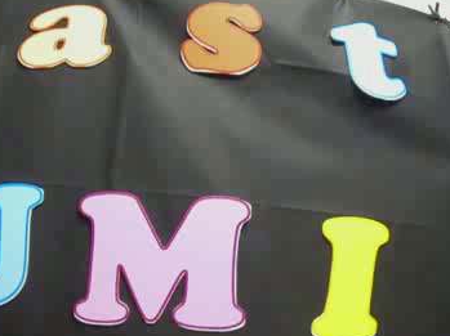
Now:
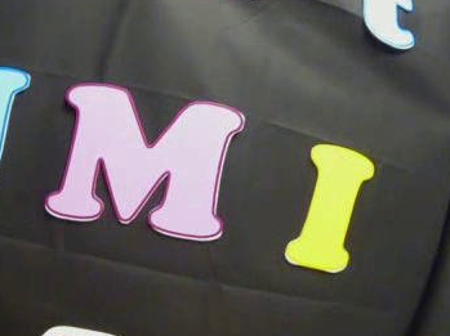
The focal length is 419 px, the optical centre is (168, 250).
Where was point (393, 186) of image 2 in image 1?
[412, 244]
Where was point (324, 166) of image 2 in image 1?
[338, 239]
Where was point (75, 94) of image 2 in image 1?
[87, 204]
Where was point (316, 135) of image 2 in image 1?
[325, 210]
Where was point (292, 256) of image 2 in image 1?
[318, 332]
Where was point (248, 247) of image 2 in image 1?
[273, 331]
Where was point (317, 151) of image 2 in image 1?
[329, 225]
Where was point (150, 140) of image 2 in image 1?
[163, 242]
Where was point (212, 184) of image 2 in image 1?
[228, 276]
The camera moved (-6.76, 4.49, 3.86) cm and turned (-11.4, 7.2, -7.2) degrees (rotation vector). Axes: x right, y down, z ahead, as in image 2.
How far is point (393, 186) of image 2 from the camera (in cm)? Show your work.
Same point in image 1: (412, 244)
Lens distortion: too large to triangulate
Estimated depth ≈ 89.2 cm
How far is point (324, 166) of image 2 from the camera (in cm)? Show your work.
Same point in image 1: (338, 239)
Lens distortion: too large to triangulate
Estimated depth ≈ 87.3 cm
